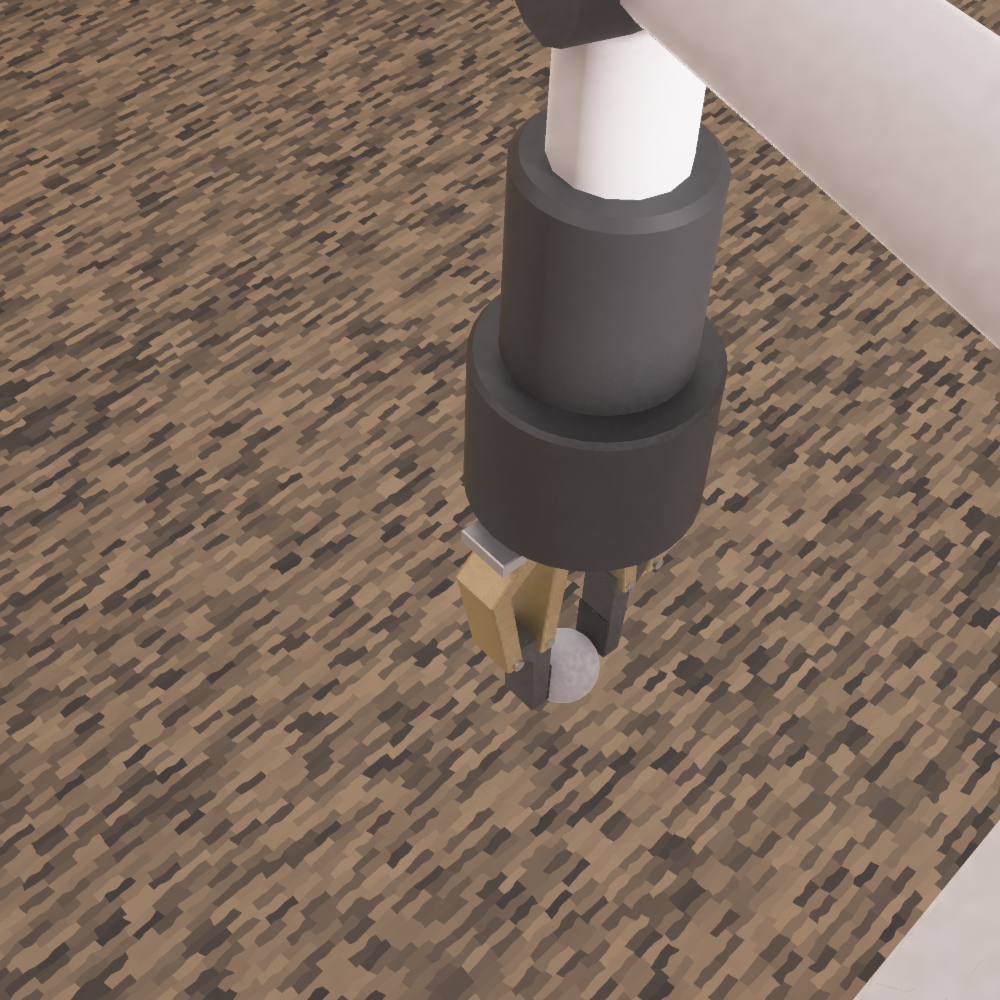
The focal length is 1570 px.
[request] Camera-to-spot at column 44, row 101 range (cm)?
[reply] about 264 cm
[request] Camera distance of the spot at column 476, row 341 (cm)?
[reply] about 49 cm
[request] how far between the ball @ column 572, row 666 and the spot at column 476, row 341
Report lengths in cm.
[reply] about 16 cm
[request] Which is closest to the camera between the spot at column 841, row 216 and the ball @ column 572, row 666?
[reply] the ball @ column 572, row 666
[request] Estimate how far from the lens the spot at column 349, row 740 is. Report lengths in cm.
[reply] about 176 cm
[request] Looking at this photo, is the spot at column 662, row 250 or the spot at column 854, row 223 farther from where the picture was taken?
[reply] the spot at column 854, row 223
